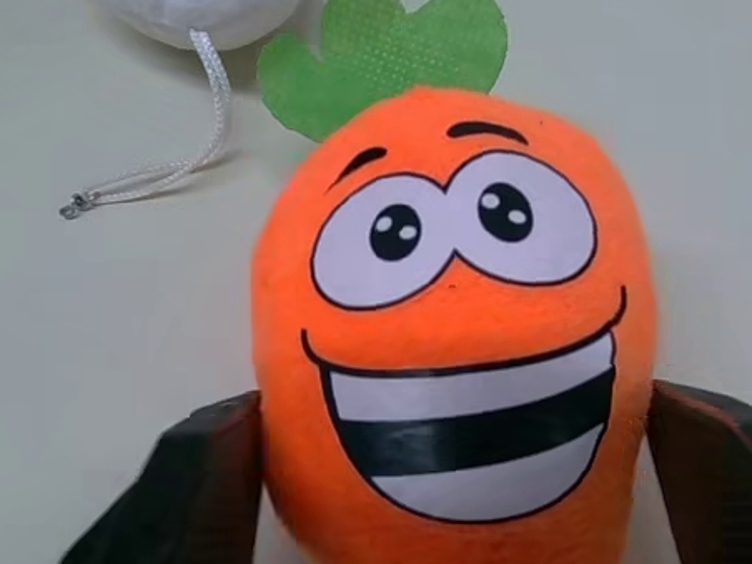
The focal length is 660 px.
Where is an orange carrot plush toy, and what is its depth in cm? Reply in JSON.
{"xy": [456, 291], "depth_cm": 8.6}
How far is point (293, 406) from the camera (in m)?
0.091
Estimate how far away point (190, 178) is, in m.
0.152
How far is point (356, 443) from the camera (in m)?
0.085
